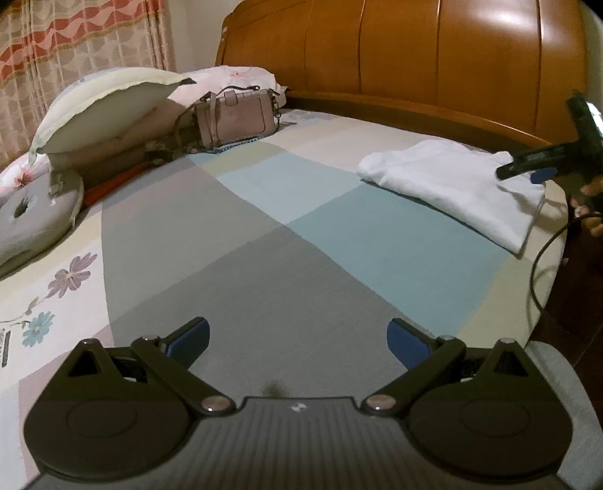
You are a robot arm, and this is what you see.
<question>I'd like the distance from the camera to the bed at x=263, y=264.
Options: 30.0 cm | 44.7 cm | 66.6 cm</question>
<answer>30.0 cm</answer>
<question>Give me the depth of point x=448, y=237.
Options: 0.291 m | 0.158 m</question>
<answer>0.291 m</answer>
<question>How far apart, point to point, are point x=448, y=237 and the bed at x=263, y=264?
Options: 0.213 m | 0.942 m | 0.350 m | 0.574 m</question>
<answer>0.213 m</answer>
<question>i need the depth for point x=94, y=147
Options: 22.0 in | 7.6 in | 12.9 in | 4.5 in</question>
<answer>22.0 in</answer>
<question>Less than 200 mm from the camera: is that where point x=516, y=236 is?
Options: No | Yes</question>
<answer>No</answer>
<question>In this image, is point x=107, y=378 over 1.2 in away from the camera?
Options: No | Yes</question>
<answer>Yes</answer>
